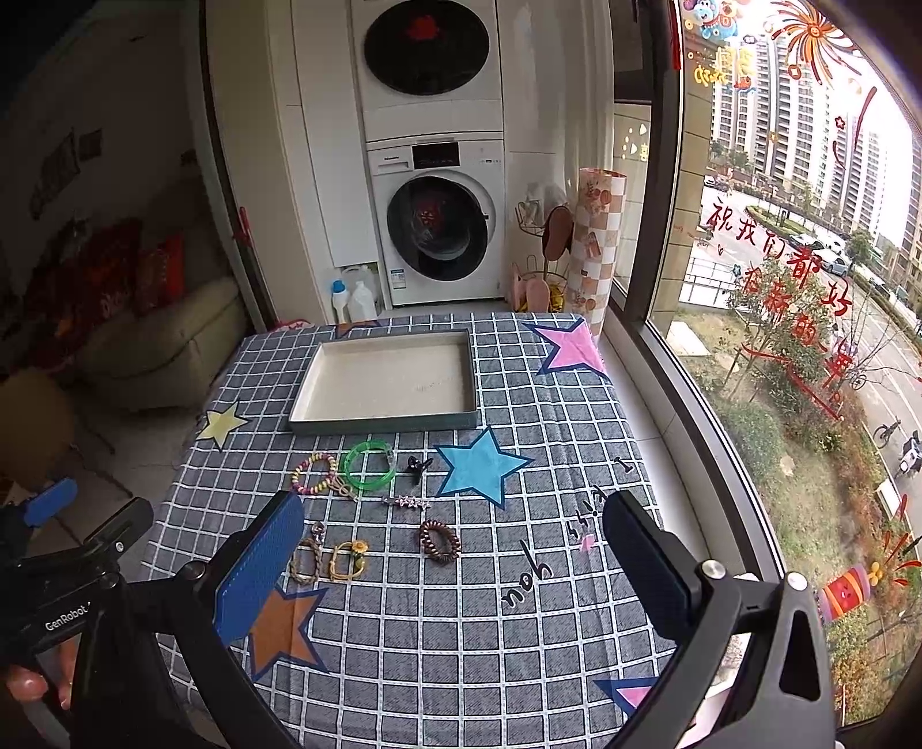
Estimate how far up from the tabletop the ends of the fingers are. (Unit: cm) I'd estimate 29.1 cm.
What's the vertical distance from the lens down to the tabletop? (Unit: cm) It's 40.7 cm up.
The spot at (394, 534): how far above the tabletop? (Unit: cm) Its height is 0.0 cm.
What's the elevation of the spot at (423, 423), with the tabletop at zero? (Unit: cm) Its height is 1.9 cm.
